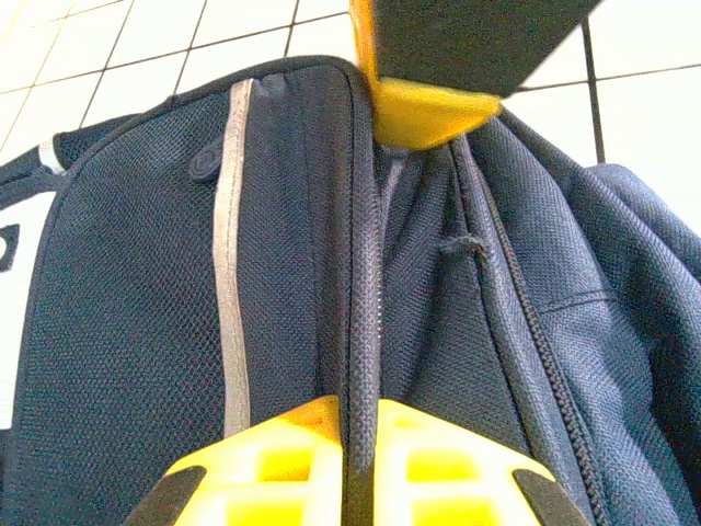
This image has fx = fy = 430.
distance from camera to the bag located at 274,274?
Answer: 5.0 in.
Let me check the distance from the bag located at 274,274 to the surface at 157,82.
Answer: 12.7 in.
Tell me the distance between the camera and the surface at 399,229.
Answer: 5.2 in.
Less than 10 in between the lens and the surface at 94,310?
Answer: Yes.
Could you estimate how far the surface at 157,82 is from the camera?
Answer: 14.5 in.
